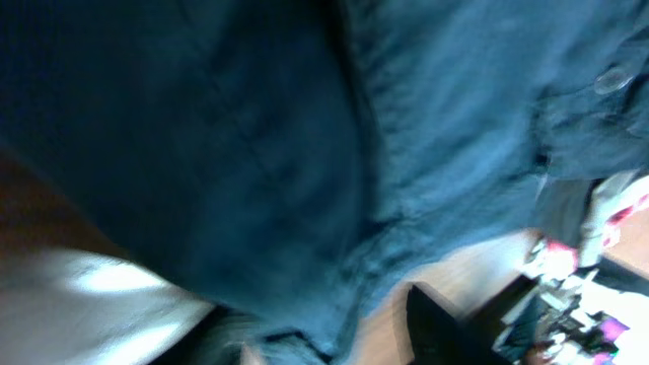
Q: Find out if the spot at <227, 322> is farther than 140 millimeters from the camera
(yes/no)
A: no
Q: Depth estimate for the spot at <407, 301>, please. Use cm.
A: around 8.4 centimeters
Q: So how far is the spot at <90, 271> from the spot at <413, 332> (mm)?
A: around 70 millimeters
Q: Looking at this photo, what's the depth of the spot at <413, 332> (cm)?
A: around 7.4 centimeters
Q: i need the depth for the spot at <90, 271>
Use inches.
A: around 2.6 inches
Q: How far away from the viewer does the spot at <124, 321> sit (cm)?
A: around 7.7 centimeters
